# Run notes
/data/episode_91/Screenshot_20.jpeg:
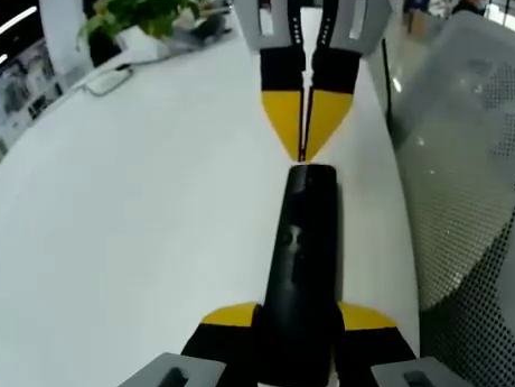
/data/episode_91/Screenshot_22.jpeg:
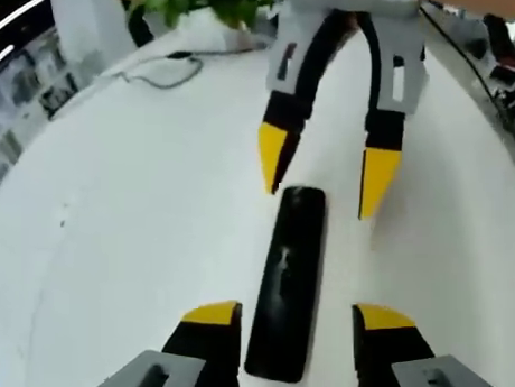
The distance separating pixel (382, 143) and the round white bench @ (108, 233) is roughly 26.7 cm.
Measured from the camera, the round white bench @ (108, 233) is 22.3 cm away.
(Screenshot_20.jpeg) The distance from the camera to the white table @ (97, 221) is 19.7 cm.
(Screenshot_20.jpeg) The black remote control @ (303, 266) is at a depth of 12.9 cm.
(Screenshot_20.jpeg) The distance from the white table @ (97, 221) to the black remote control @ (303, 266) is 19.9 cm.
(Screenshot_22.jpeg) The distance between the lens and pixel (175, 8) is 37.1 cm.
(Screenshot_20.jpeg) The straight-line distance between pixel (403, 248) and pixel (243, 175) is 14.1 cm.
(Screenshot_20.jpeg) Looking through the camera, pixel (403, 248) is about 13.5 cm away.
